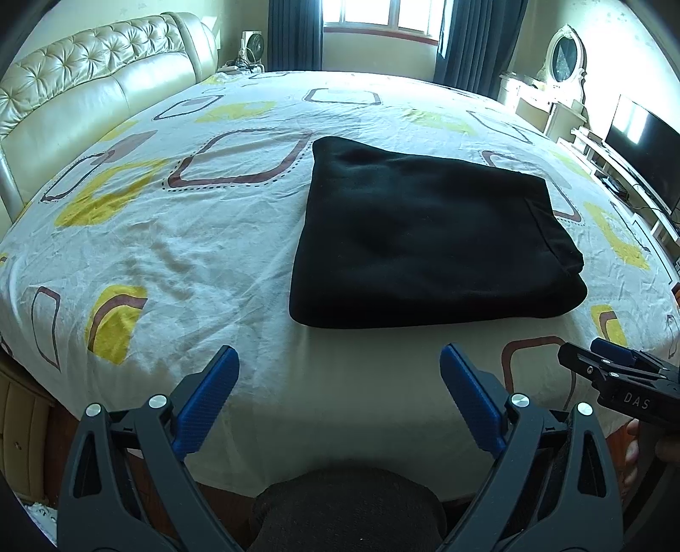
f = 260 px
Give me the range from the camera to pixel (x=310, y=299). Measure in inches.
Answer: 6.6 inches.
does the bed at (x=179, y=238) exceed 5 inches in distance from the camera
(Y/N)
Answer: Y.
quick check: pixel (x=326, y=181) or the pants at (x=429, y=238) closer to cam?
Answer: The pants at (x=429, y=238).
How far does the camera sit from pixel (x=464, y=94)? Measure in inches.
Answer: 43.7 inches.
